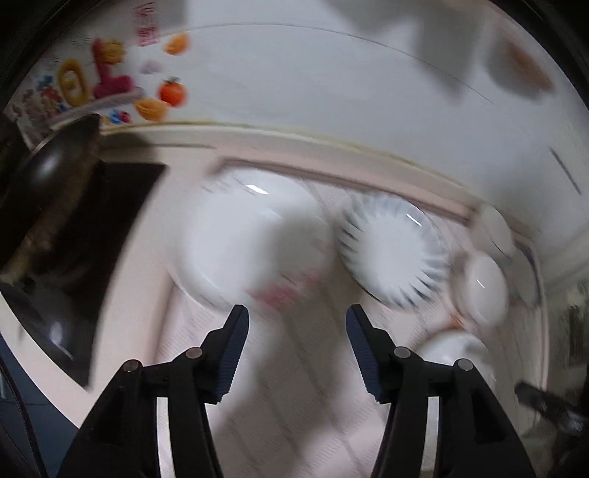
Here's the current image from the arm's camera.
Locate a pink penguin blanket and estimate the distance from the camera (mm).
I don't see any pink penguin blanket in this image.
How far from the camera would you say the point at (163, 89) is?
The point at (163, 89) sits about 267mm away.
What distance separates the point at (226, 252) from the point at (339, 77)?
The distance is about 301mm.
